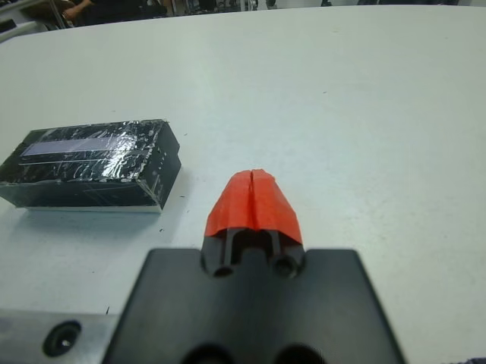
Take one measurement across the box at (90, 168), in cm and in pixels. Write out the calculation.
Real size ≈ 5.8 cm
Edges: (90, 124), (90, 207)
Apparent size = 207 - 124 = 83 px
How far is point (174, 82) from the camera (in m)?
0.284
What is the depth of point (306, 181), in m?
0.155
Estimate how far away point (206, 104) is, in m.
0.239
